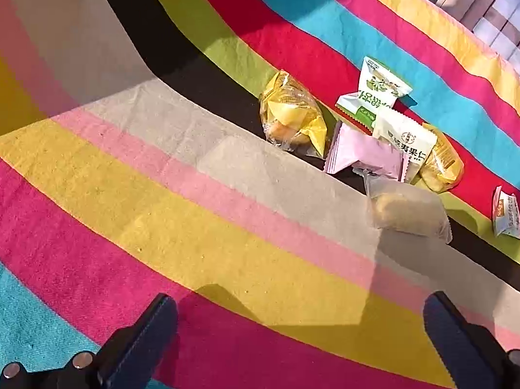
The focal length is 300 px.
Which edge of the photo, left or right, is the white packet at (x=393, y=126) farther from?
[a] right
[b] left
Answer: b
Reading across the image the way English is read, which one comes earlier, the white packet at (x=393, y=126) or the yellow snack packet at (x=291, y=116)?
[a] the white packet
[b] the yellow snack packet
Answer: b
